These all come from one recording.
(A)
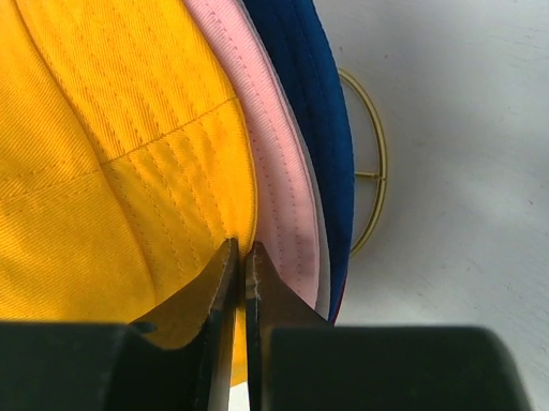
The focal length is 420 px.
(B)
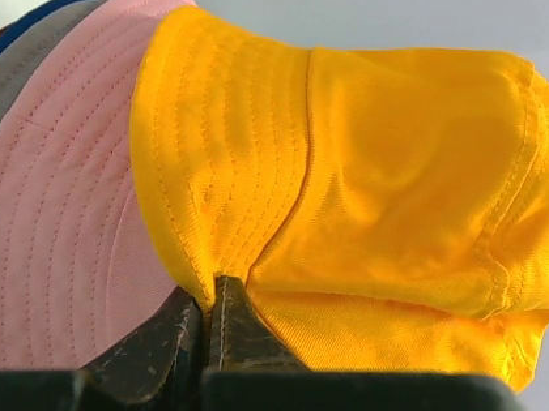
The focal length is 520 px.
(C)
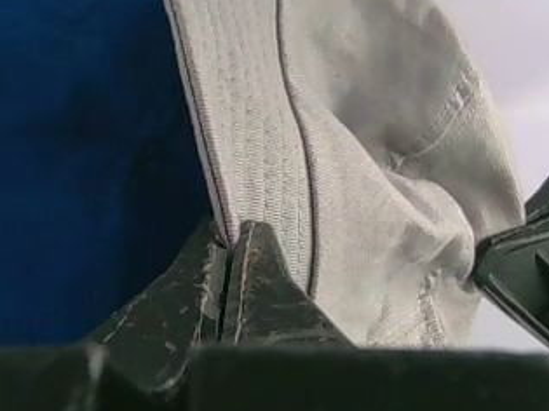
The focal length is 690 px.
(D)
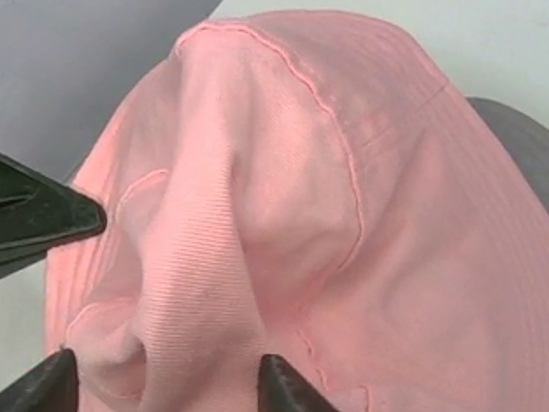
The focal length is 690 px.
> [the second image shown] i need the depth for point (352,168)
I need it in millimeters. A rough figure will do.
approx. 174 millimetres
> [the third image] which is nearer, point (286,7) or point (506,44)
point (286,7)
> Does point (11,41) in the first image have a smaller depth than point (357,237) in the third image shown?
yes
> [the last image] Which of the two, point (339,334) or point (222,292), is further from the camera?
point (339,334)
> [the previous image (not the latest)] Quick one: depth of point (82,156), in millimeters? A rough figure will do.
approx. 173 millimetres
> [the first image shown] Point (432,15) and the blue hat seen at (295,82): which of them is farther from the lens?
point (432,15)
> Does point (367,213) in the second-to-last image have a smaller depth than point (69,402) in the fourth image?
no
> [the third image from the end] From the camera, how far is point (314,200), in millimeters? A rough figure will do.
approx. 162 millimetres
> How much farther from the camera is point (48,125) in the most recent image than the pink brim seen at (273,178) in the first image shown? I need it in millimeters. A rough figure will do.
506 millimetres
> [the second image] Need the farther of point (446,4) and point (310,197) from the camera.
point (446,4)
